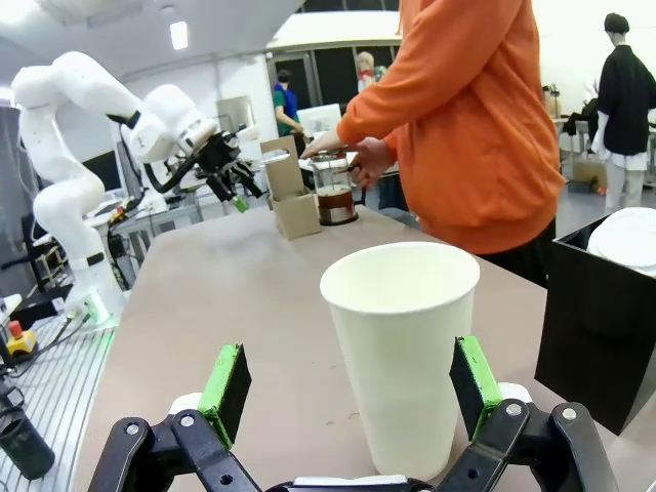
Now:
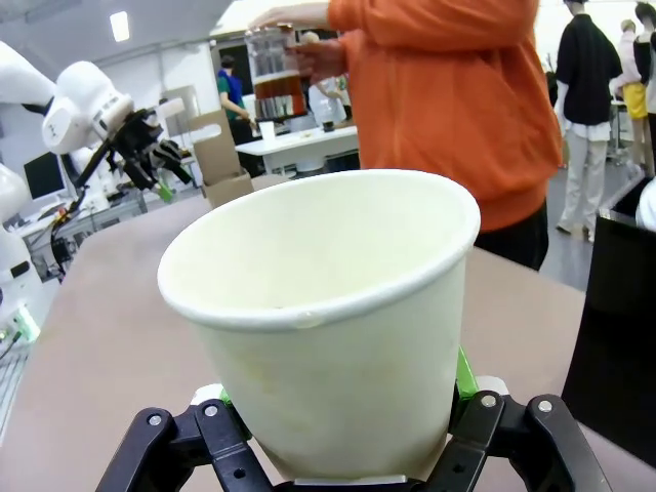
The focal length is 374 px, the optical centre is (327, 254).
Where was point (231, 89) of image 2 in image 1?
[286, 103]
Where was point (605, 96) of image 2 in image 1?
[642, 128]
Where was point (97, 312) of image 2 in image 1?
[179, 299]
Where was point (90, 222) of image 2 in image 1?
[148, 222]
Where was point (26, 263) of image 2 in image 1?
[101, 254]
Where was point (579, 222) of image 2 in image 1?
hidden
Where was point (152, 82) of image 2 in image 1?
[208, 90]
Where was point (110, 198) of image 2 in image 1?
[168, 201]
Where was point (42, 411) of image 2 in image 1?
[135, 371]
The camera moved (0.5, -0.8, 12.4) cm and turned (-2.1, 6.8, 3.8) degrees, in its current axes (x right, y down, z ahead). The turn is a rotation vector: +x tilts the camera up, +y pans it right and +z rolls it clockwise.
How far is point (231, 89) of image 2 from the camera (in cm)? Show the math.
In image 1: (286, 103)
Lens distortion: too large to triangulate
Depth ~ 410.6 cm
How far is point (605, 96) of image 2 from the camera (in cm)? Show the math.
In image 1: (642, 128)
Lens distortion: too large to triangulate
Depth ~ 172.6 cm
